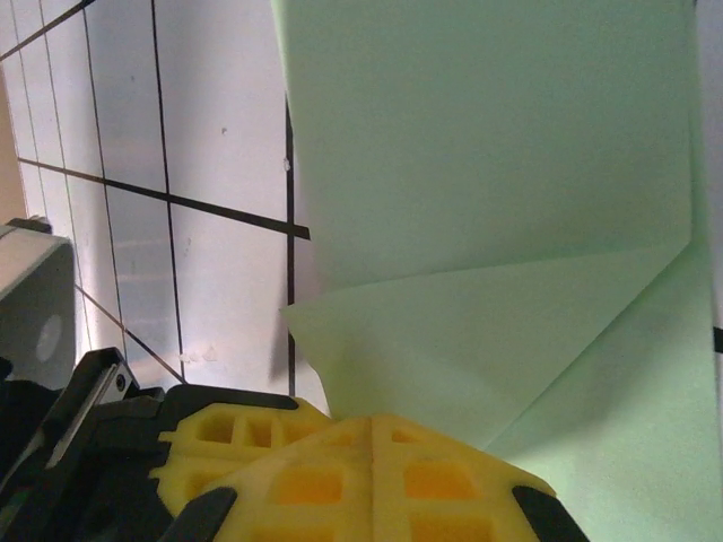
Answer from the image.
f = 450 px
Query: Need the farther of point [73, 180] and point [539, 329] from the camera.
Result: Point [73, 180].
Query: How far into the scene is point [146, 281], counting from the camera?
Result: ~25.9 centimetres.
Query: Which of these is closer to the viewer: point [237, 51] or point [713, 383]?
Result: Point [713, 383].
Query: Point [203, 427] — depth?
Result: ~12.5 centimetres.
